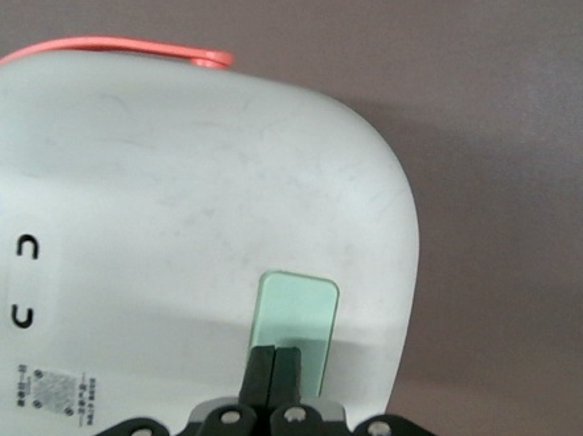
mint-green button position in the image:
(x=304, y=307)
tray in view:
No
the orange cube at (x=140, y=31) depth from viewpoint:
Not in frame
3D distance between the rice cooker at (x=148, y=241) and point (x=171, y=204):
1.4 cm
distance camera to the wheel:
Wheel not visible
